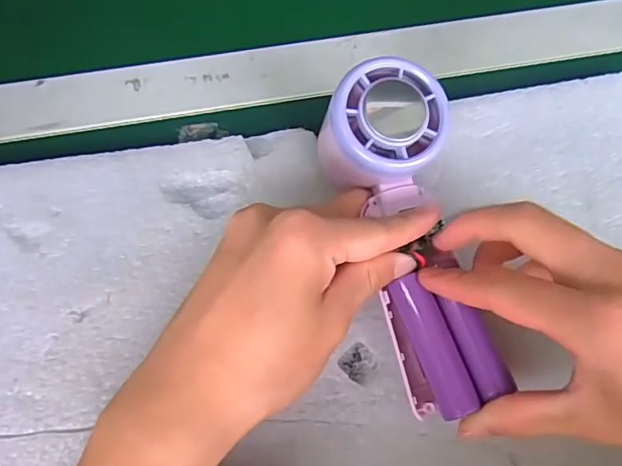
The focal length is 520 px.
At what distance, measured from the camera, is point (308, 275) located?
195 mm

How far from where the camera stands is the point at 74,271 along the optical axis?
0.27 meters

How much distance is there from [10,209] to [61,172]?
33mm

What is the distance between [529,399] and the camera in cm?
21.3

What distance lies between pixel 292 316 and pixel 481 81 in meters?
0.21

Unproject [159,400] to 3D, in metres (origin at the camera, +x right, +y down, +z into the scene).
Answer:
(-0.054, 0.060, 0.186)

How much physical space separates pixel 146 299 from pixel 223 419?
105 millimetres

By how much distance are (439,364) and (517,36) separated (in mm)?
220

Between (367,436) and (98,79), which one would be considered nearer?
(367,436)

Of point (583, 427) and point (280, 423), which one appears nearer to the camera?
point (583, 427)

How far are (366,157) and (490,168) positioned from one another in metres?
0.09

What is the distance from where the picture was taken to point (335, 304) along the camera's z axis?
0.697 ft

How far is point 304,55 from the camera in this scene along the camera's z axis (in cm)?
33.0

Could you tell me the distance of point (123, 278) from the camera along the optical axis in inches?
10.66

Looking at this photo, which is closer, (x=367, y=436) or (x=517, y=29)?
(x=367, y=436)

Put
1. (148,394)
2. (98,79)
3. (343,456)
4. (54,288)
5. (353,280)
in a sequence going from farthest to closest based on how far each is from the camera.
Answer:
(98,79) > (54,288) > (343,456) > (353,280) > (148,394)

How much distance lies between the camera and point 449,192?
289 mm

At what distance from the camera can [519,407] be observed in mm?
214

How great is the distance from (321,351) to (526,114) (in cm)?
19.2

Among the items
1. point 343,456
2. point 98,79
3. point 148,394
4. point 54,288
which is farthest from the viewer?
point 98,79

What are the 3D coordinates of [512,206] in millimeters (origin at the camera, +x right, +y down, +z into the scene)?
(83, -11, 214)

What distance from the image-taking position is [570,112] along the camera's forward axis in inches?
11.80

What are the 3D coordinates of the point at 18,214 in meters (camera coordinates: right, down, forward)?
(-0.158, -0.010, 0.284)
